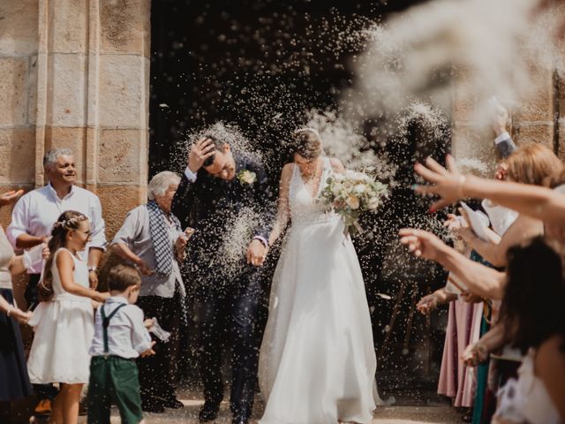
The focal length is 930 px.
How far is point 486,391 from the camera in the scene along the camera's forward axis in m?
4.79

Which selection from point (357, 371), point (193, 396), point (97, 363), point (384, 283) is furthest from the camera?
point (384, 283)

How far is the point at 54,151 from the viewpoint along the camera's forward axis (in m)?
7.08

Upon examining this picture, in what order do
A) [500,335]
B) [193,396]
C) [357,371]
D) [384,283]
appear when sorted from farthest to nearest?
[384,283] → [193,396] → [357,371] → [500,335]

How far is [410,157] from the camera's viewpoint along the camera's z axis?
1009 cm

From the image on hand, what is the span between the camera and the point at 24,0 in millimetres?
7746

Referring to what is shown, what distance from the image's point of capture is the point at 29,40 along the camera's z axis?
774 cm

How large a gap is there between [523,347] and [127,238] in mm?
4345

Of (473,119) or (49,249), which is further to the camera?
(473,119)

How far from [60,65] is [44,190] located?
118 cm

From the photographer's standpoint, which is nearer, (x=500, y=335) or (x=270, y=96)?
(x=500, y=335)

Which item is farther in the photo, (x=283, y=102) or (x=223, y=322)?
(x=283, y=102)

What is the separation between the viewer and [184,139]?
28.3 feet

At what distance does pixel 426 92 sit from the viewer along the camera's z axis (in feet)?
29.0

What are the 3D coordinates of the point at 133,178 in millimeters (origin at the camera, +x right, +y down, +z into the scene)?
(-1213, -270, 7594)

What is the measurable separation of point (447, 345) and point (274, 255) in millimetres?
3039

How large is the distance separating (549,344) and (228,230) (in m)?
3.62

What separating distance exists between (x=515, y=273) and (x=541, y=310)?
162 millimetres

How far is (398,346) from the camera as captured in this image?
9953 millimetres

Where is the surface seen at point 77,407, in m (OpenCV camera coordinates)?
(-1.36, 1.29, 6.15)

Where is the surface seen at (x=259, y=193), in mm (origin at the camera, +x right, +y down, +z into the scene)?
(-166, -134, 6586)

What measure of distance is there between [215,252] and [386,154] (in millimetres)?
4249

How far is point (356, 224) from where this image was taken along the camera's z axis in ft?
21.6
